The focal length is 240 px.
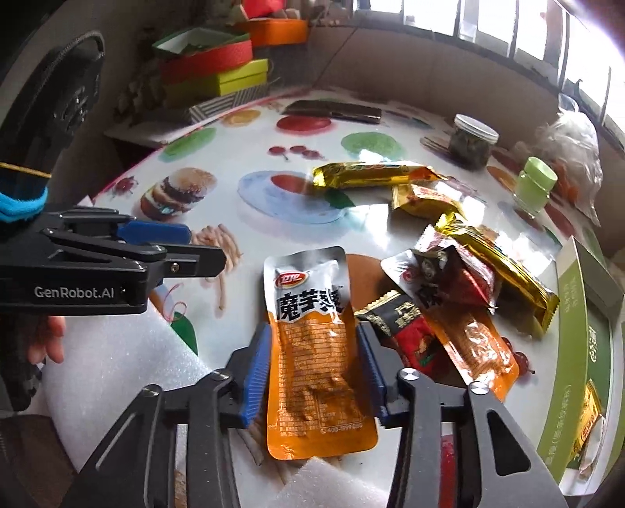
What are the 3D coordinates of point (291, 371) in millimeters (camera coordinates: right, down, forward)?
(-10, 53, 112)

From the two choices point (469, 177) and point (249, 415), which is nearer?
point (249, 415)

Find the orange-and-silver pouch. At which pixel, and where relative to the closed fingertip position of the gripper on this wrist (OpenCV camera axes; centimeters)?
(313,352), offset (0.0, 0.7, -1.4)

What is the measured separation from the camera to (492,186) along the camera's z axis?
0.235m

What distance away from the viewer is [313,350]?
11.6cm

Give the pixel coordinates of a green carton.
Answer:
[582,344]

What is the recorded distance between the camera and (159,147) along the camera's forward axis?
33.9cm

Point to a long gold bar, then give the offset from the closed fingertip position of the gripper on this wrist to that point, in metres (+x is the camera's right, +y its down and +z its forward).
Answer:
(371,174), offset (0.052, -0.118, 0.069)

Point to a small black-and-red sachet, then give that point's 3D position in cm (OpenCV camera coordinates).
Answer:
[402, 324], at (4.8, 3.1, 11.7)

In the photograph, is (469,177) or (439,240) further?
(469,177)

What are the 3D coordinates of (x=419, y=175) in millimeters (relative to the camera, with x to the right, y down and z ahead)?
(104, -87, 204)

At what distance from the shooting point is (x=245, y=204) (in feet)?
0.649

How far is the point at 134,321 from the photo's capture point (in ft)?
0.420

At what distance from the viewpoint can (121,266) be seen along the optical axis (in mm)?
65

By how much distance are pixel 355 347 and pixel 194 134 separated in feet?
1.264

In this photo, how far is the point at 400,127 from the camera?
32.5 centimetres

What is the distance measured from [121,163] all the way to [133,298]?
1.029 meters

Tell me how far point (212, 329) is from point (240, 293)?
29 millimetres

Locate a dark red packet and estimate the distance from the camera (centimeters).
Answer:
(457,274), 12.0 centimeters

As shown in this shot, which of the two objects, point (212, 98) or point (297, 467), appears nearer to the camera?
point (297, 467)

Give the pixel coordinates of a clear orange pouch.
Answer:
[477, 344]

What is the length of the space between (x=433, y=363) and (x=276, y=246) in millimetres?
127

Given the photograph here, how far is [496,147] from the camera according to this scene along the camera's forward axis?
34.2cm
